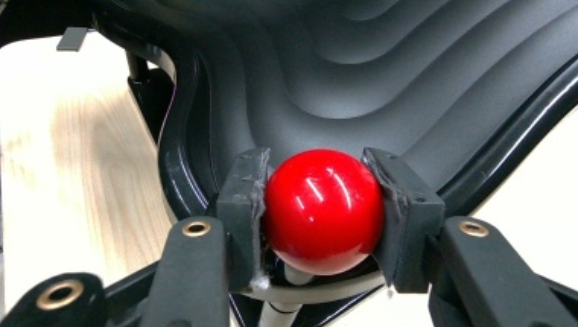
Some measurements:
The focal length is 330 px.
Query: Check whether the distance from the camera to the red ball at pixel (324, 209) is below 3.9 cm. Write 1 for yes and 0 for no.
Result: 0
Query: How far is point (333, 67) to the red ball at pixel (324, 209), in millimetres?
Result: Around 118 mm.
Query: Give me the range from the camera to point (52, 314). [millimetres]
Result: Roughly 50 mm from the viewpoint.
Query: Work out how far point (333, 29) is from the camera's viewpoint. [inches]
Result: It's about 7.4 in away.
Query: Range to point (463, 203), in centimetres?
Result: Depth: 9.9 cm.
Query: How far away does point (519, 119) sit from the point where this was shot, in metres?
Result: Maybe 0.128 m.
